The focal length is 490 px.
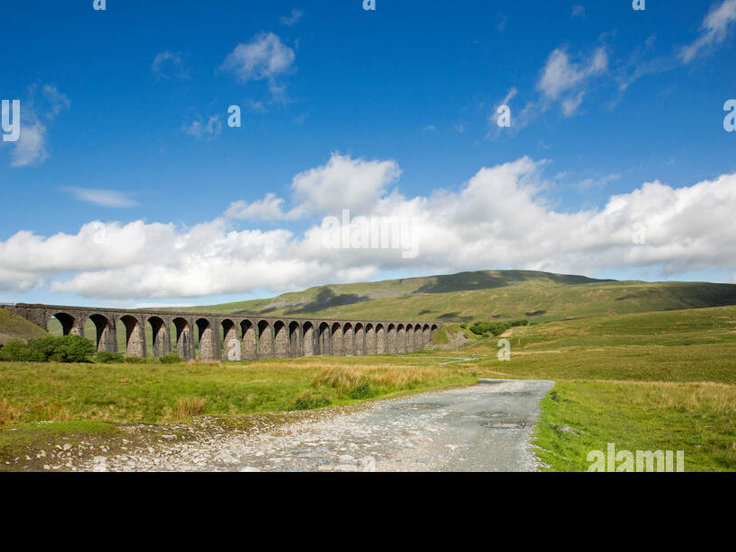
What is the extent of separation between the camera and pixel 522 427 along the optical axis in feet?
48.4

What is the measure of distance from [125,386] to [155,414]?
19.7 ft

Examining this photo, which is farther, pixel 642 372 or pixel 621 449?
pixel 642 372

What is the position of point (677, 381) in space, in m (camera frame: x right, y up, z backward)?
(23.52, -8.03, -37.15)

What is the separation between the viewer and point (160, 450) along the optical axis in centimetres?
1044

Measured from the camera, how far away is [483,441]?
12380 mm

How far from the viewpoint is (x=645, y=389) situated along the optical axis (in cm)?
2846

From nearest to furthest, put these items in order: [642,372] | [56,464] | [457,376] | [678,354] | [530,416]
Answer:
[56,464], [530,416], [457,376], [642,372], [678,354]

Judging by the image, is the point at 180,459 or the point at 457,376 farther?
the point at 457,376

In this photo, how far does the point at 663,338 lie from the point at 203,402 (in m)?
82.3

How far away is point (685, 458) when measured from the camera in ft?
40.7

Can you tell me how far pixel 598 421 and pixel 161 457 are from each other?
15.2 meters

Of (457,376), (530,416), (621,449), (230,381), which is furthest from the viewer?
(457,376)

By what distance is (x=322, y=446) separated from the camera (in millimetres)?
11389

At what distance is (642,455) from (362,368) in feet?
75.6

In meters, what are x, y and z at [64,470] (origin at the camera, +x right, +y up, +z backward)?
(-5.39, -3.45, -8.70)

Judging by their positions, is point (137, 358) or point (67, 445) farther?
point (137, 358)

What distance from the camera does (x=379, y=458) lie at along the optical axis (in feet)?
34.0

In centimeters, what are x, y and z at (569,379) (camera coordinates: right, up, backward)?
(1734, -893, -4212)

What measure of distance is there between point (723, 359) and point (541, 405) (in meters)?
36.4

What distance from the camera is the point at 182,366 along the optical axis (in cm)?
3853

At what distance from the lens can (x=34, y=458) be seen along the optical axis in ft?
29.3
